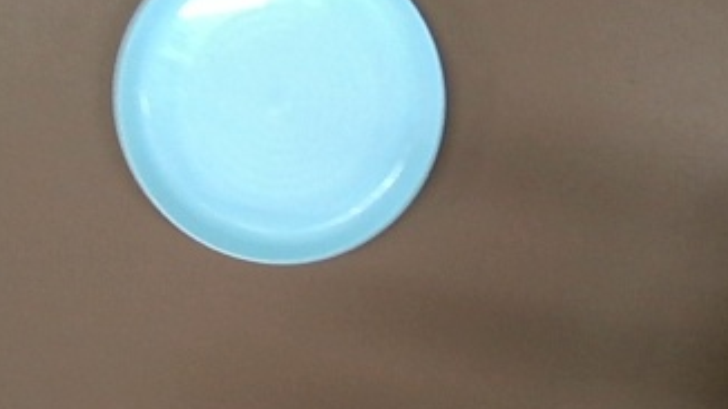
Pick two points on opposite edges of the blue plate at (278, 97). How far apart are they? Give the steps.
Actual size ~ 18.8 cm
Opposite edges: (112, 99), (445, 99)
Size in pixels = 445 - 112 = 333 px
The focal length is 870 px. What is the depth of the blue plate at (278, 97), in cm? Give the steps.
Distance = focal length * actual size / size in pixels = 870 * 18.8 / 333 = 49.1 cm
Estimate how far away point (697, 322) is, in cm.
53.8
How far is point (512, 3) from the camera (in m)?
0.499
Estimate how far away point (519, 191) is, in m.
0.520
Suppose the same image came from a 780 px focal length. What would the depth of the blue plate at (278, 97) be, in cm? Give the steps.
Distance = focal length * actual size / size in pixels = 780 * 18.8 / 333 = 44.0 cm
